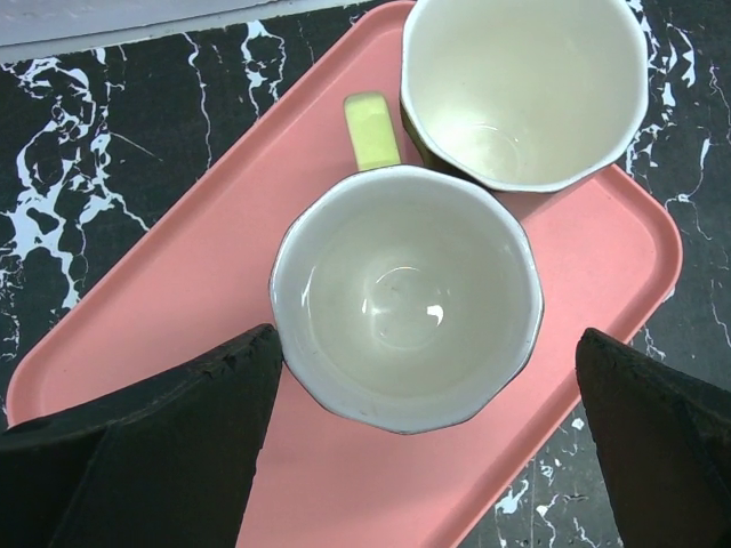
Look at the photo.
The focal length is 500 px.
Question: To get to the yellow-green mug near (408,299), must the pink tray near (166,308) move right or left in the picture?
Answer: right

Question: For the gripper to line itself up with the handle near (374,131), does it need to move left or right?
Answer: left

Question: Is the pink tray near (166,308) farther from or closer to the camera than the handle near (374,131)? State which.
Answer: farther

Question: The yellow-green mug near (408,299) is the goal; which way does the pink tray near (166,308) move relative to the camera: farther or closer?
Answer: closer

Question: Using the yellow-green mug near (408,299) as the origin, is the handle near (374,131) up or down along the image's vertical axis?
Answer: up

Question: If the handle near (374,131) were slid to the pink tray near (166,308), which way would it move in the image, down or up?
Answer: down

